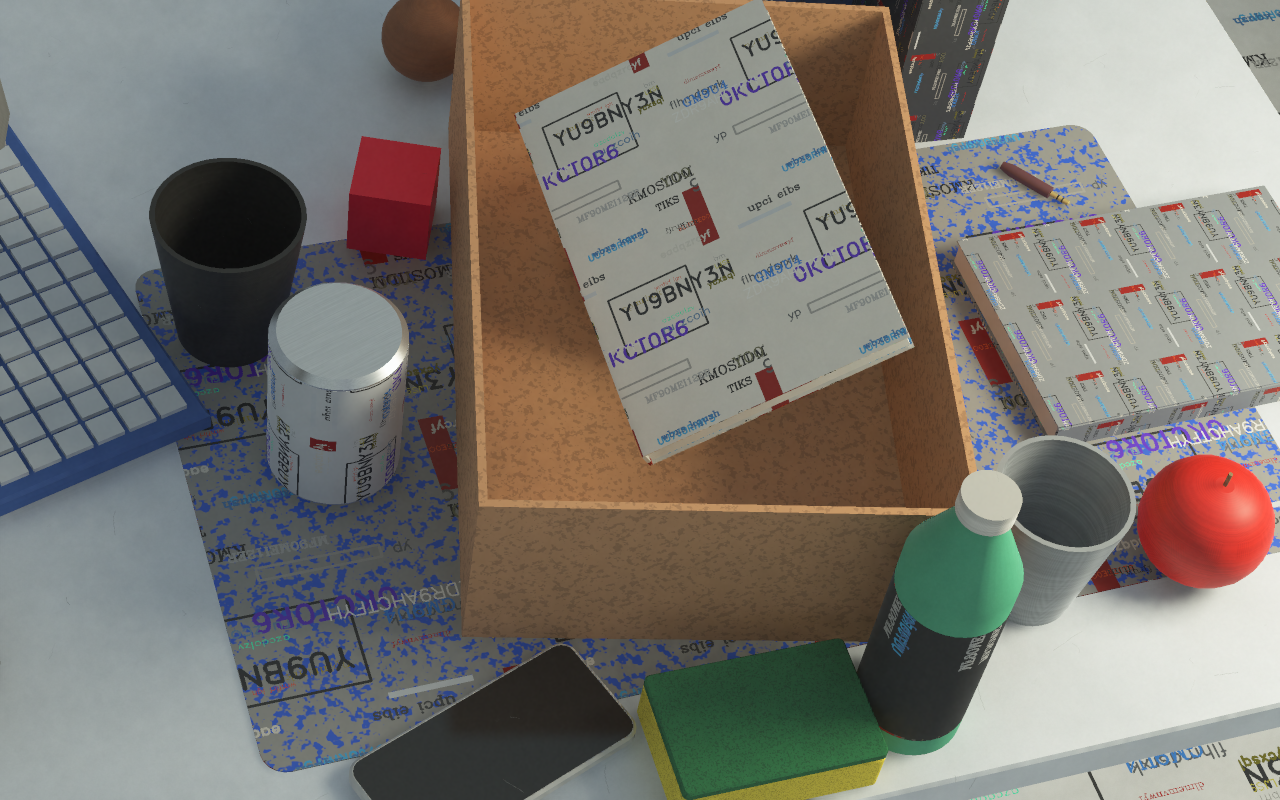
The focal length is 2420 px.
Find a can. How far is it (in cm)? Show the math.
Position in the image: (335, 392)
Endpoints: (334, 504), (339, 282)
Size in the image = √((339 - 334)² + (504 - 282)²) = 222 px
True size ≈ 12.6 cm
Distance = focal length · true size / size in the image = 2420 · 12.6 / 222 = 137.4 cm
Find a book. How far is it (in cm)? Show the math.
Position in the image: (710, 233)
Endpoints: (578, 286), (838, 173)
Size in the image = √((838 - 578)² + (286 - 173)²) = 283 px
True size ≈ 15.4 cm
Distance = focal length · true size / size in the image = 2420 · 15.4 / 283 = 131.7 cm
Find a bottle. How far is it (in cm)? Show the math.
Position in the image: (943, 615)
Endpoints: (887, 589), (1000, 633)
Size in the image = √((1000 - 887)² + (633 - 589)²) = 121 px
True size ≈ 6.0 cm
Distance = focal length · true size / size in the image = 2420 · 6.0 / 121 = 120.0 cm
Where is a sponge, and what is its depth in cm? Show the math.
Position in the image: (763, 726)
Endpoints: (651, 752), (871, 709)
Size in the image = √((871 - 651)² + (752 - 709)²) = 224 px
True size ≈ 11.7 cm
Distance = focal length · true size / size in the image = 2420 · 11.7 / 224 = 126.4 cm
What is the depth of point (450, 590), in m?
1.31
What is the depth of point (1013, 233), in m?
1.51
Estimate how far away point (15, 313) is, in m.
1.37
